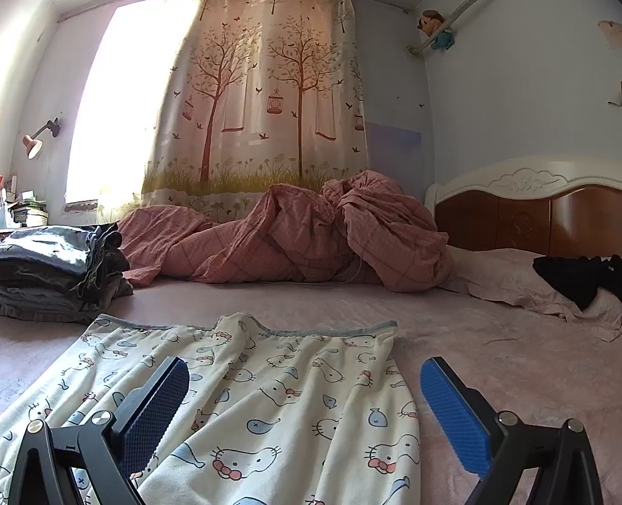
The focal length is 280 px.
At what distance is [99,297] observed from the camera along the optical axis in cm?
42.7

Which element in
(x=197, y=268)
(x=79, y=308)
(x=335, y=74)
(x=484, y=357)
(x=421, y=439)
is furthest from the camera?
(x=335, y=74)

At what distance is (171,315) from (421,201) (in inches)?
59.72

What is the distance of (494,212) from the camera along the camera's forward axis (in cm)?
104.3

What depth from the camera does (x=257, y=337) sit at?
412mm

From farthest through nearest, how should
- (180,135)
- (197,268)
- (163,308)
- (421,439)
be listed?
(180,135)
(197,268)
(163,308)
(421,439)

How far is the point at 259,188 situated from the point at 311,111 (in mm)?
506

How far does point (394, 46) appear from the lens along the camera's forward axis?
1468mm

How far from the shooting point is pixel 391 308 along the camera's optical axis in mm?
578

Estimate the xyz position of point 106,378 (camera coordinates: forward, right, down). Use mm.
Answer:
(230, -235, 138)

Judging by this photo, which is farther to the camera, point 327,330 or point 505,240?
point 505,240

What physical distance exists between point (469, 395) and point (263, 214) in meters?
0.752

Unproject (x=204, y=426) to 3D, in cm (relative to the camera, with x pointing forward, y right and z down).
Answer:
(16.6, -7.9, 12.8)

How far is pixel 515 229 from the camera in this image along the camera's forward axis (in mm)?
922

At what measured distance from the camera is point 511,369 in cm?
26.9

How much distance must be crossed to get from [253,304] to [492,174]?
3.883 ft

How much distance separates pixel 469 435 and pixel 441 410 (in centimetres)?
2.2

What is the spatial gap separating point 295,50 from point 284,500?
5.624 feet

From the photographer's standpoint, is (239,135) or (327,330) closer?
(327,330)

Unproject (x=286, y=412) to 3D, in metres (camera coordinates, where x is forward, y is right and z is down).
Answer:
(0.218, -0.022, 0.141)

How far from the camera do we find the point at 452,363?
1.015 ft

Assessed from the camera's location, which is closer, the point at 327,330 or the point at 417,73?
the point at 327,330

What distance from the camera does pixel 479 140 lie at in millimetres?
1155
